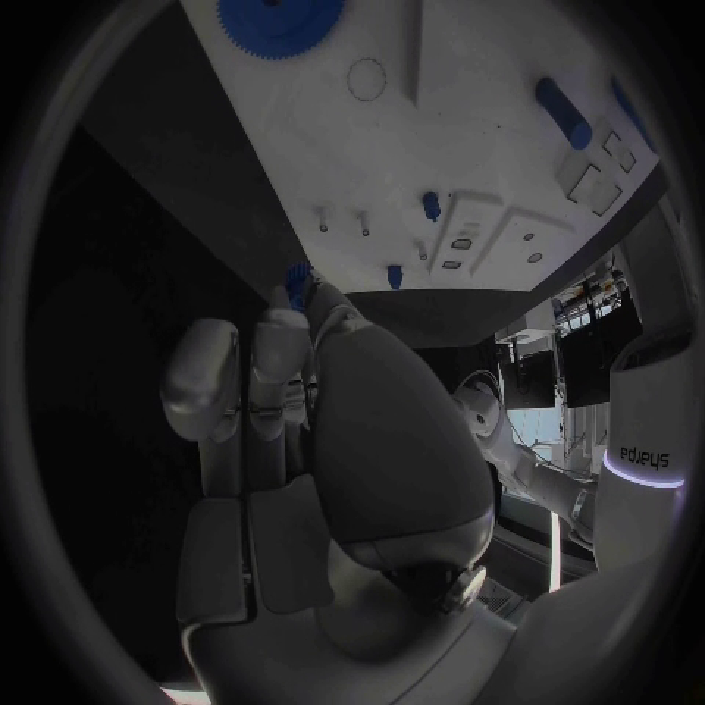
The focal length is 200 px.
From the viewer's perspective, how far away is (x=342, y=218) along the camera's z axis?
17.6 centimetres

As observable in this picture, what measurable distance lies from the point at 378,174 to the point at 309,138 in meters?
0.058

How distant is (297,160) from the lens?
4.71 inches

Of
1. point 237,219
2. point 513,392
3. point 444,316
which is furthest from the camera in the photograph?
point 513,392

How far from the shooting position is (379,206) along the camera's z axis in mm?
163

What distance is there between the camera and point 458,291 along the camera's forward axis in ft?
0.992

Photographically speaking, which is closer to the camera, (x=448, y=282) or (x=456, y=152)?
(x=456, y=152)

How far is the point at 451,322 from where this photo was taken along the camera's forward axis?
1.430 ft

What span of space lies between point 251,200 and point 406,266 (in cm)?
19.5

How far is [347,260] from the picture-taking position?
0.780ft

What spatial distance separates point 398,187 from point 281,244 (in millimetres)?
141

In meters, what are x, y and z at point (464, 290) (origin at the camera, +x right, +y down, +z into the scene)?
(0.200, -0.086, 0.298)

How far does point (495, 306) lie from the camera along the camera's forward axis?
341 millimetres

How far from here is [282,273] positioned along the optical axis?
0.269m

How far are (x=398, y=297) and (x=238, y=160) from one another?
285mm

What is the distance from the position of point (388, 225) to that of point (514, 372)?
5.736 feet

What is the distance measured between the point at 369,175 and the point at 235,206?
0.422 feet

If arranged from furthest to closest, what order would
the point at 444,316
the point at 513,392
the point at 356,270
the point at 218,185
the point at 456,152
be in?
the point at 513,392, the point at 444,316, the point at 356,270, the point at 218,185, the point at 456,152

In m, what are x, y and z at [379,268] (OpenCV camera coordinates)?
(0.042, -0.090, 0.252)

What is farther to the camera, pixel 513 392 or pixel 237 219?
pixel 513 392

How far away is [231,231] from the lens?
182 millimetres

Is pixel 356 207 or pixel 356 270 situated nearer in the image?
pixel 356 207

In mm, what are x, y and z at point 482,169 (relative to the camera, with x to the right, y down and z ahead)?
(110, -120, 112)
